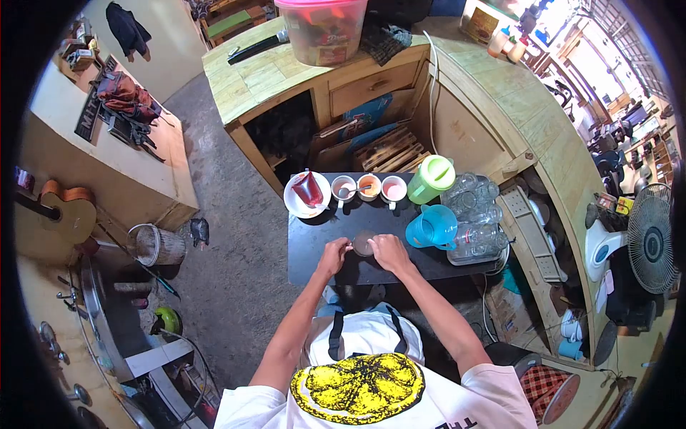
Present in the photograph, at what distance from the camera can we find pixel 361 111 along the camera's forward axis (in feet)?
2.740

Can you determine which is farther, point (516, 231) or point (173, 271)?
point (173, 271)

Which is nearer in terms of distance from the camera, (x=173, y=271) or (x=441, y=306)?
(x=441, y=306)

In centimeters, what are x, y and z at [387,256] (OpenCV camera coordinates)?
(8.8, 10.0, 53.1)

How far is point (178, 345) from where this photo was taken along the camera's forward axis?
1026 mm

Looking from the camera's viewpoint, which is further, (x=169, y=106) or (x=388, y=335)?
(x=169, y=106)

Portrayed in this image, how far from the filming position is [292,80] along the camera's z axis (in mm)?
533

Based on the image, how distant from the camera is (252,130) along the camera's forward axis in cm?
65.8

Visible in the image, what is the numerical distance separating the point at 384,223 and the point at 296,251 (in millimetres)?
320

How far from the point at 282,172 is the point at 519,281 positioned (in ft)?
5.666

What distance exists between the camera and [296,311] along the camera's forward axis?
16.50 inches

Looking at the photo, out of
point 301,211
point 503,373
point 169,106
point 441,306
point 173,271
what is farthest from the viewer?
point 169,106

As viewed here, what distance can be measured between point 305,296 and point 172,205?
52.88 inches

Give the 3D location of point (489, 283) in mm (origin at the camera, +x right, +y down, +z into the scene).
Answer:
(919, 452, 1210)

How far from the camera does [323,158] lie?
871 mm

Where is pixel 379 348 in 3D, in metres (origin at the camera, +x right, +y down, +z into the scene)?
(0.059, 0.284, 0.406)

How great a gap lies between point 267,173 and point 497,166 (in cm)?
93.1

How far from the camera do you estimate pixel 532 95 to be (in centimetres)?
57.2

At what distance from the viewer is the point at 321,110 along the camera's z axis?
696mm

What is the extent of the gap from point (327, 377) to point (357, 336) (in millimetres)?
154

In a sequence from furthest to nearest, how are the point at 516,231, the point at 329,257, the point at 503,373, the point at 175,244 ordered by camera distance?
the point at 175,244 > the point at 516,231 > the point at 329,257 > the point at 503,373

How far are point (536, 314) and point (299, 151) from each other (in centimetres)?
204.5

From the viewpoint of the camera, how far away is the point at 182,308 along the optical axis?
3.919ft
